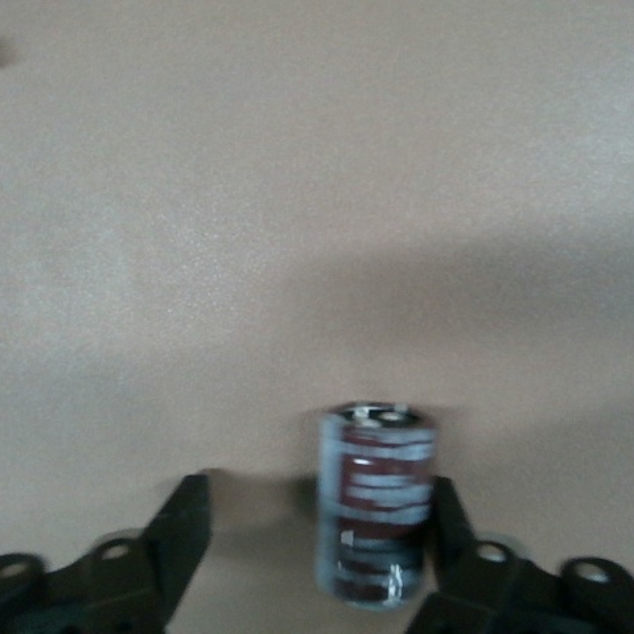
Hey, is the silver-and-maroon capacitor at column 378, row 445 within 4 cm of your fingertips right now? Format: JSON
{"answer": false}
